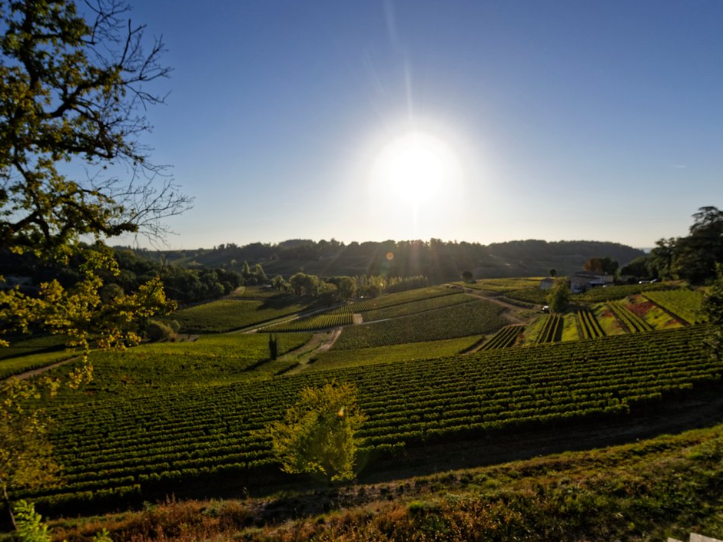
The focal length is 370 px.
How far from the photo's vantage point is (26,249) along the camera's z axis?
7966 millimetres

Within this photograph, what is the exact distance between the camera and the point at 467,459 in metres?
20.2

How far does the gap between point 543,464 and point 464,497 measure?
708 cm

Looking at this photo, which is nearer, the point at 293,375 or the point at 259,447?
the point at 259,447

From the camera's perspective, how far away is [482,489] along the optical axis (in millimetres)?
13183

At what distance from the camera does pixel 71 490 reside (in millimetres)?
23490

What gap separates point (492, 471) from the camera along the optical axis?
1514 centimetres

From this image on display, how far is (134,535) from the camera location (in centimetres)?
1230

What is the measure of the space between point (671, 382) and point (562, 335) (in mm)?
30117

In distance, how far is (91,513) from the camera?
2186 centimetres

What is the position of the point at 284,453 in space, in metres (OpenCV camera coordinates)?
(-3.82, 10.19, 20.05)

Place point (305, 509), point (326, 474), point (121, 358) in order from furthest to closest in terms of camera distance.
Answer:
point (121, 358) > point (326, 474) > point (305, 509)

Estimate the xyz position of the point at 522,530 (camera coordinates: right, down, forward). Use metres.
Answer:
(4.04, 6.49, 7.84)

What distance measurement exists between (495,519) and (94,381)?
189ft

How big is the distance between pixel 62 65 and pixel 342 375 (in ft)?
129

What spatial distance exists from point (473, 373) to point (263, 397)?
21.5 meters

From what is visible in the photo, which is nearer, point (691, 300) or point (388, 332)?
point (691, 300)

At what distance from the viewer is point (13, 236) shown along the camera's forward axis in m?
7.81

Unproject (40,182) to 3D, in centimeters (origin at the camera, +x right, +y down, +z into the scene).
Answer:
(-532, -139, 766)

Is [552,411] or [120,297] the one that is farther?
[552,411]

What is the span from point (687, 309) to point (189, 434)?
61883 millimetres

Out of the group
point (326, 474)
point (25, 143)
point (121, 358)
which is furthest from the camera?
point (121, 358)

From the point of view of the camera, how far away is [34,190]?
24.8ft
